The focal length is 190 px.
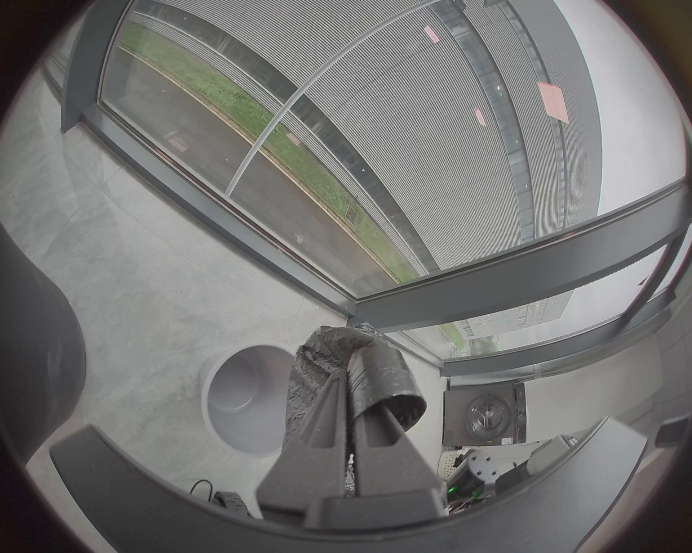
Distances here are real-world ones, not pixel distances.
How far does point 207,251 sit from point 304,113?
441 mm

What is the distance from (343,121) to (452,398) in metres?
2.403

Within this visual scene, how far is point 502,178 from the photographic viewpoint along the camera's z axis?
324 millimetres

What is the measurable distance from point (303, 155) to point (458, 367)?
2.163 metres

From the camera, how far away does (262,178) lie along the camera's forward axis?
42.6cm

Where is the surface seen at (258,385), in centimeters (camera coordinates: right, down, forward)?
(-24.7, 30.5, 45.6)

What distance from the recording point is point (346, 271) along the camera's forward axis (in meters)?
0.714

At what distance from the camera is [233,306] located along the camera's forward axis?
1.614 ft

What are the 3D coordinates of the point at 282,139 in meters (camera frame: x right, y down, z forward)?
(-0.140, -0.306, 0.341)

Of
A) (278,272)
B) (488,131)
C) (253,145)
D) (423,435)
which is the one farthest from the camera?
(423,435)

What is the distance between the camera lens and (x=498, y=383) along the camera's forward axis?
56.69 inches

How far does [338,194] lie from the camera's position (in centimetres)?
44.9

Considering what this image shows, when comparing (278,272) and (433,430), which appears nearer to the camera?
(278,272)

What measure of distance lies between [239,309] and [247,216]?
0.952 feet

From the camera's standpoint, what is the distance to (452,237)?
1.641 feet

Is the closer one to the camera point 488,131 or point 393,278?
point 488,131

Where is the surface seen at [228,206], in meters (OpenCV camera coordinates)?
(-0.363, -0.220, 0.500)

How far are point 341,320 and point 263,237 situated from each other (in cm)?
48.1

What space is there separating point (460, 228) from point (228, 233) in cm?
67.4

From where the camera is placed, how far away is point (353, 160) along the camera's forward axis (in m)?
0.370

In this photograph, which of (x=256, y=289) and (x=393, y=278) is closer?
(x=256, y=289)

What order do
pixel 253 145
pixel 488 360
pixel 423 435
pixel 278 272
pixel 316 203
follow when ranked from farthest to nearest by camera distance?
pixel 488 360 > pixel 423 435 > pixel 278 272 > pixel 316 203 > pixel 253 145

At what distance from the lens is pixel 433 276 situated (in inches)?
26.00
